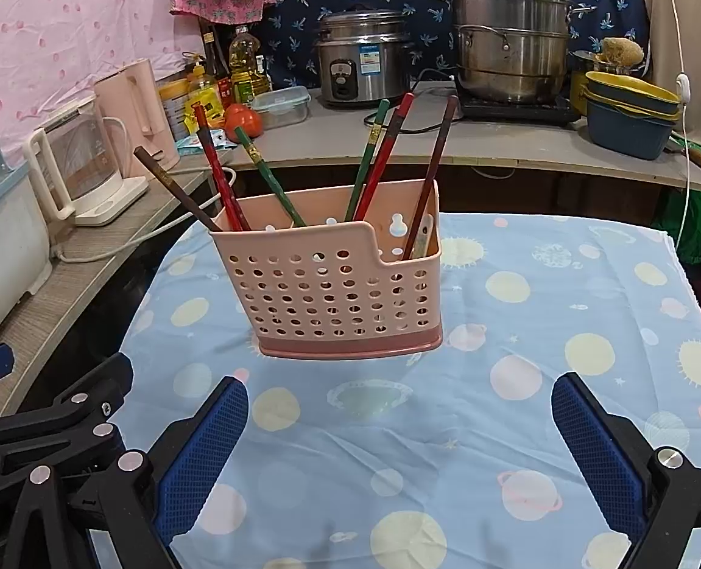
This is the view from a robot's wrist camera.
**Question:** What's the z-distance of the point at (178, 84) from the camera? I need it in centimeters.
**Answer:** 81.8

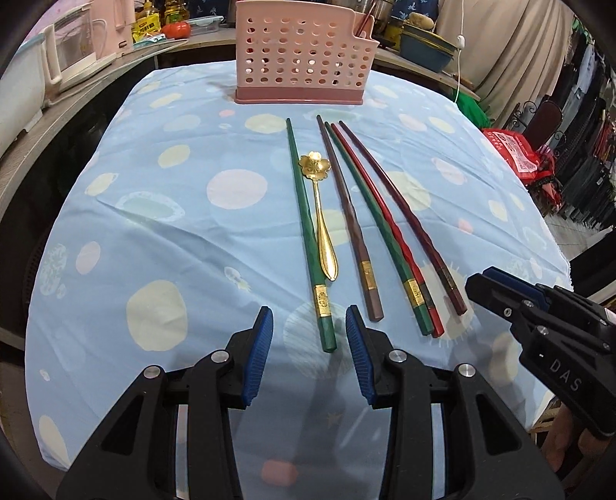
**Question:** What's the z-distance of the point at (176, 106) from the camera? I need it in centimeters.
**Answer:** 24.7

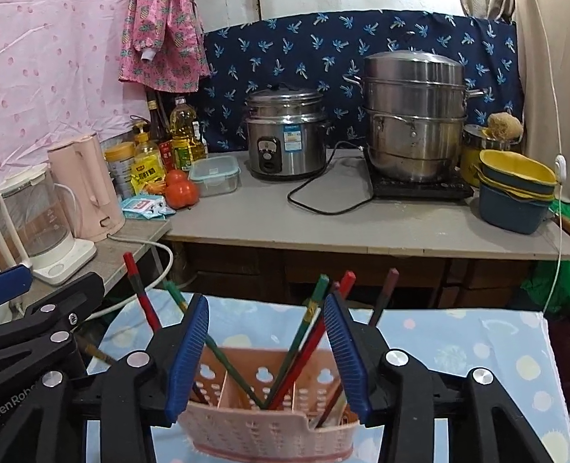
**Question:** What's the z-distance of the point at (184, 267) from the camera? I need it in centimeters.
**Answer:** 87.3

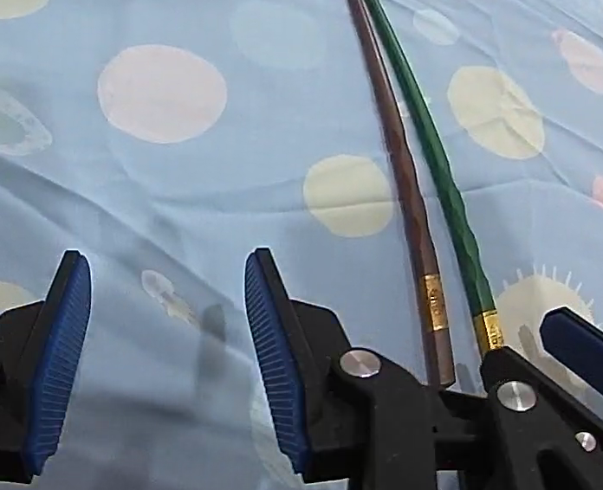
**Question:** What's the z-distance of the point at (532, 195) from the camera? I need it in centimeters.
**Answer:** 21.9

